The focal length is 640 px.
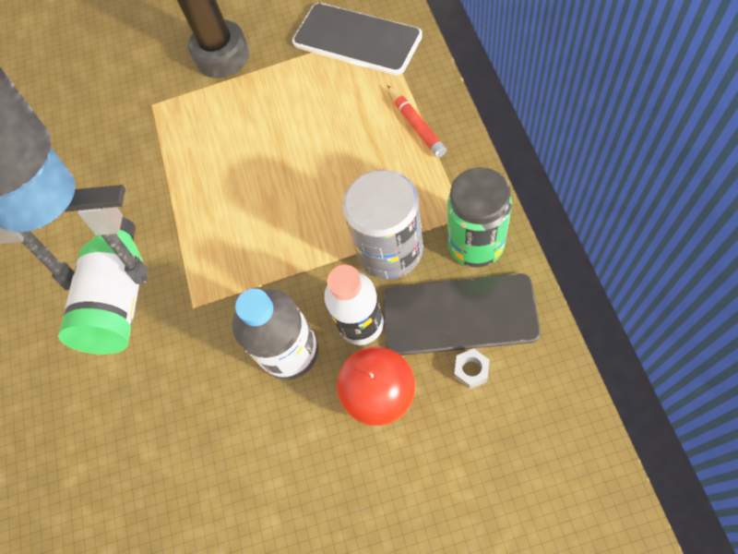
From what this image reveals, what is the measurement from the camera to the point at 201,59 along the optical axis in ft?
2.672

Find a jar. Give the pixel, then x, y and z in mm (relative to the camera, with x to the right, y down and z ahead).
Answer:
(478, 216), at (102, -56, 591)

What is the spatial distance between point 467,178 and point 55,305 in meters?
0.490

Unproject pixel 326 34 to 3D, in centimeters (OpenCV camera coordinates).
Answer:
(-5.6, -31.9, 83.8)

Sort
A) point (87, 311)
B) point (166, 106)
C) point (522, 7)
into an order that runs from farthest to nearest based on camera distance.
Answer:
point (522, 7) > point (166, 106) > point (87, 311)

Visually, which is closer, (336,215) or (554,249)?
(336,215)

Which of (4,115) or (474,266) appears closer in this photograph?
(4,115)

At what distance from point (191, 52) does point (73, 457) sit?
1.671 ft

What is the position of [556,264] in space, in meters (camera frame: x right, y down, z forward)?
(0.449, -0.030, 1.521)

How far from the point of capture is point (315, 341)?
25.98 inches

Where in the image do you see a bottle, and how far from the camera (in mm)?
(275, 333), 572 mm

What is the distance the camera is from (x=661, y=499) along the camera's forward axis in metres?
1.292

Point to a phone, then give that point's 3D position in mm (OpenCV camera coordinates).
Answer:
(460,314), at (96, 39, 664)

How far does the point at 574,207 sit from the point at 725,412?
582mm

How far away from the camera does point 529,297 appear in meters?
0.663

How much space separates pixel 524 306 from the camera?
66.0 cm

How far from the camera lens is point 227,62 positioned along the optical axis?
0.817 m

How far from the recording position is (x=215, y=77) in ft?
2.745

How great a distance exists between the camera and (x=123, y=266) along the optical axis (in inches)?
20.77

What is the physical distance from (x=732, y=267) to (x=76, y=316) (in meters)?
0.891
